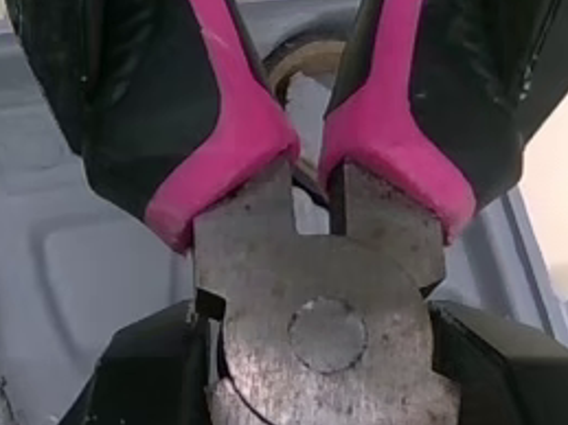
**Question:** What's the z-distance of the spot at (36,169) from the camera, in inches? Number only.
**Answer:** 7.3

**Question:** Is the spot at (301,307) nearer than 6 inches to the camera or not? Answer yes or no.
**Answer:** yes

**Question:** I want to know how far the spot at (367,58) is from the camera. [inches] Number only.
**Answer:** 3.5

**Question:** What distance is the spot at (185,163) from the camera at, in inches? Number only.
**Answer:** 3.2

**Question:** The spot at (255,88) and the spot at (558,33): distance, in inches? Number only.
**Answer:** 1.2

